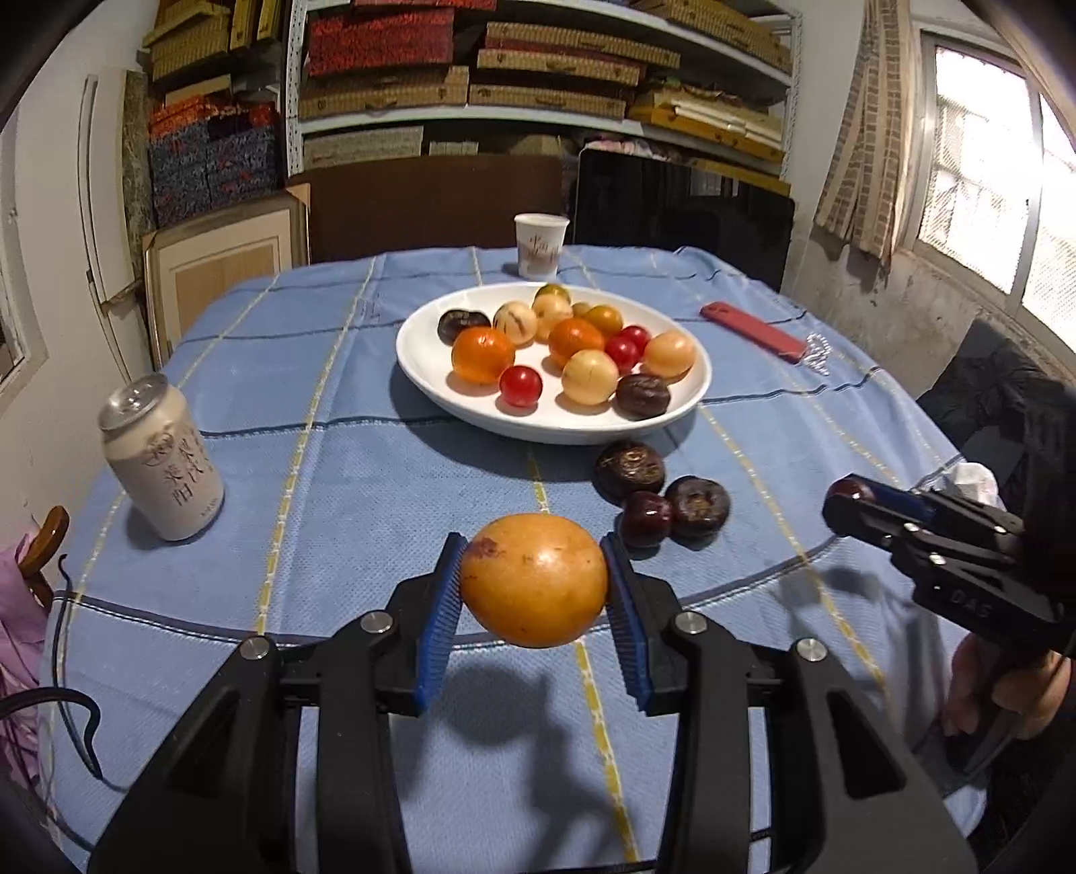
What is the camera-relative position of the paper cup, in cm, with the axes x right, y down, z forward?

(1.0, -27.0, 49.0)

